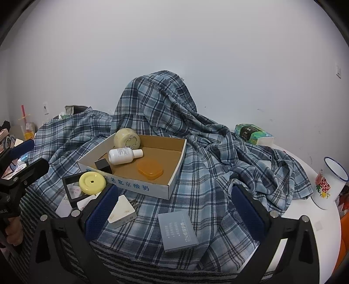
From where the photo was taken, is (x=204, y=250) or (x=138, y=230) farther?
(x=138, y=230)

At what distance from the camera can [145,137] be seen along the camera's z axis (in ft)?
1.297

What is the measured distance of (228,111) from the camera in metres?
0.523

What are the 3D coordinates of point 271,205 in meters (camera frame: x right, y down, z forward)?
(0.197, 0.120, 0.199)

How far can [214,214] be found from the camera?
18.9cm

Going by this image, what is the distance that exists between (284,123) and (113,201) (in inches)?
28.68

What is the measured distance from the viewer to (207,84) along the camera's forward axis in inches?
19.11

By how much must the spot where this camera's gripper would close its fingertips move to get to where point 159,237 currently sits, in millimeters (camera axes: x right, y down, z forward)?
(-23, 102, 39)

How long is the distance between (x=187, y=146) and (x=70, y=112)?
637 millimetres

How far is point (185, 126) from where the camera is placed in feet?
1.448

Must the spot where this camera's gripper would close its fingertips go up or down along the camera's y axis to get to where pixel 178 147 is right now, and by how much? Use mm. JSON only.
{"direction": "up", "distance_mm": 32}

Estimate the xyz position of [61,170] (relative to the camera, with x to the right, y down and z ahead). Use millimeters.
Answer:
(-318, 69, 273)

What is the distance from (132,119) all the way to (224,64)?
1.346 feet

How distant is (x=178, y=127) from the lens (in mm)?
435

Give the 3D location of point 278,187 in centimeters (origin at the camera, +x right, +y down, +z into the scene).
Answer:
(20.3, 8.0, 19.0)

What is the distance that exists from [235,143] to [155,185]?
0.851ft

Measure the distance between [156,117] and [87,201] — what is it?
31.1 centimetres

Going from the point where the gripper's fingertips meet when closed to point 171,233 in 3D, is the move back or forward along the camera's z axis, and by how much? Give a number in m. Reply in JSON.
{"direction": "forward", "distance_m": 0.028}

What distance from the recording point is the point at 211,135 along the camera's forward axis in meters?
0.386

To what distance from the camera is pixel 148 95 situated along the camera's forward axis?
0.394 m

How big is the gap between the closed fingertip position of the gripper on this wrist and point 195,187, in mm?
151

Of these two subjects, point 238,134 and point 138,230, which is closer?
point 138,230

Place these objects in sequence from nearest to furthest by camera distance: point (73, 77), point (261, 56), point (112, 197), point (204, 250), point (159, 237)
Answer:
1. point (112, 197)
2. point (204, 250)
3. point (159, 237)
4. point (261, 56)
5. point (73, 77)

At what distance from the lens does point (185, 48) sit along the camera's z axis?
0.424 metres

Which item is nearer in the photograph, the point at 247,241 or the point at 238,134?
the point at 247,241

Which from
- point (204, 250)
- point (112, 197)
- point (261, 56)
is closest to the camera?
point (112, 197)

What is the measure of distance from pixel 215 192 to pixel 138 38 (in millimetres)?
614
